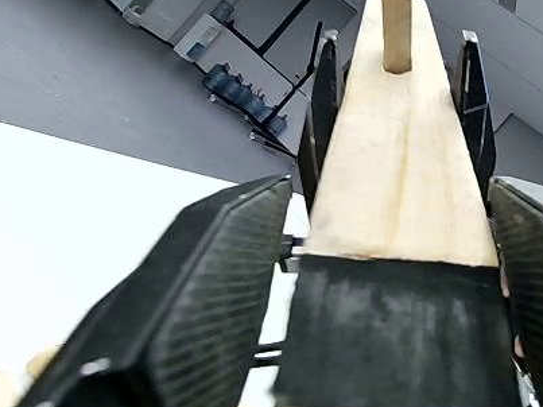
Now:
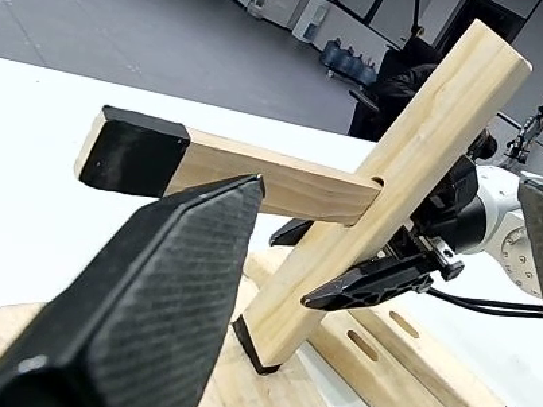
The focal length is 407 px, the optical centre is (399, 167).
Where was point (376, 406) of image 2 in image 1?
out of view
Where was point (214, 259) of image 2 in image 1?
on the gripper
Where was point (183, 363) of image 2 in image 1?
on the gripper
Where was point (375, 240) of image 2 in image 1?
hidden
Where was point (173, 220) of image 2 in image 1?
on the gripper
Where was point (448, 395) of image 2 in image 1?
out of view
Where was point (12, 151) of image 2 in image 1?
out of view
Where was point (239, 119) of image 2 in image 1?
[78, 149]
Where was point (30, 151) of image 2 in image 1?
out of view
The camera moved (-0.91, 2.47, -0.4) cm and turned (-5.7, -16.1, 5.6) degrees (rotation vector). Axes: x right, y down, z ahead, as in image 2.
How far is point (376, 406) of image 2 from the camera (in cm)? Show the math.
Match in image 1: out of view, so can't triangulate
Estimated depth ≈ 28.5 cm
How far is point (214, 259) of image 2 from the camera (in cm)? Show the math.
Match in image 1: it moves with the camera, so can't triangulate
Estimated depth ≈ 7.6 cm
